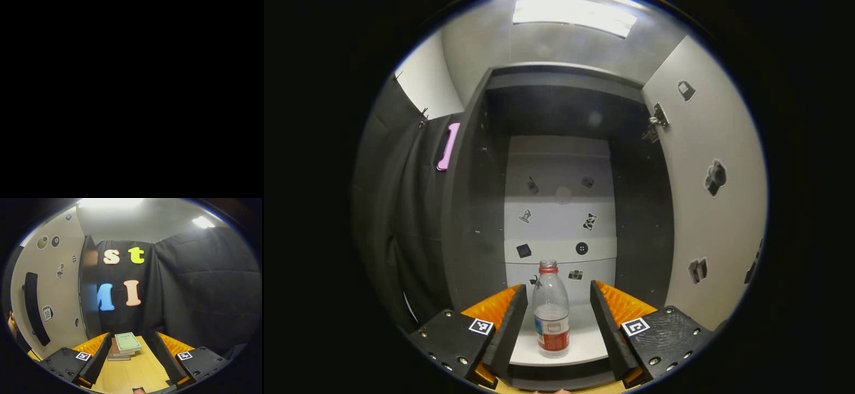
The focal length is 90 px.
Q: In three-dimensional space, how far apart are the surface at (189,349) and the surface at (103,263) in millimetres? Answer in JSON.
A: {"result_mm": 753}
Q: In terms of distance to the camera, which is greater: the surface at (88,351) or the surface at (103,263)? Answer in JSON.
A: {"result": "surface at (103,263)"}
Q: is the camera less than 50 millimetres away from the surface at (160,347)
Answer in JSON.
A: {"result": false}
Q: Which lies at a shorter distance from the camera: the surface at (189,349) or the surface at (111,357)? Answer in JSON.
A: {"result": "surface at (189,349)"}
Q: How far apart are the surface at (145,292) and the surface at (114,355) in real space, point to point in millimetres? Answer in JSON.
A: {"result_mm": 592}
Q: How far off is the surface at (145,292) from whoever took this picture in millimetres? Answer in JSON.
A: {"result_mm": 737}
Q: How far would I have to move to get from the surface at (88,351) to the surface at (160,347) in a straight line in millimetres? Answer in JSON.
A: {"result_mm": 95}
